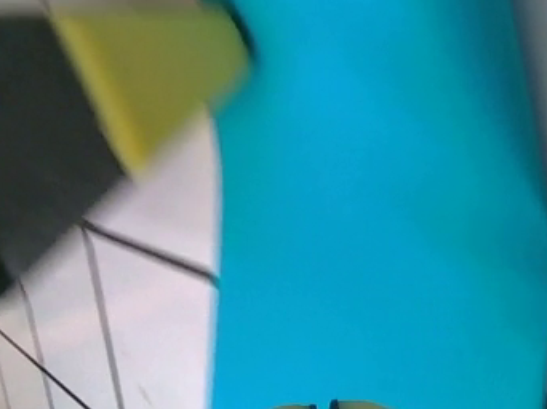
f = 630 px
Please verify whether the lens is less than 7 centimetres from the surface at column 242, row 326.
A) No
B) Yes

A)

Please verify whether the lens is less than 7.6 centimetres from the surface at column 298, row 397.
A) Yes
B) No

B)

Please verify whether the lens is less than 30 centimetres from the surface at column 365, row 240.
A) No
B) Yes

B)

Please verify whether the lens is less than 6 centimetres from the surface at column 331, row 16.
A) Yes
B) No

B)

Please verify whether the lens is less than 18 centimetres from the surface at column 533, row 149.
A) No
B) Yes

B)

